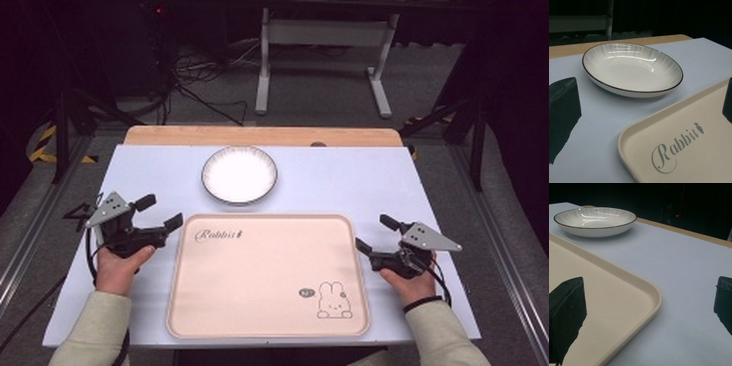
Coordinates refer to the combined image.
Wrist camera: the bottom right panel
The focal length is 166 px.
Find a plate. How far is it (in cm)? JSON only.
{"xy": [595, 219], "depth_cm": 43.9}
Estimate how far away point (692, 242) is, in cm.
35.0
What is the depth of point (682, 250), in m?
0.313
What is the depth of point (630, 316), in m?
0.168
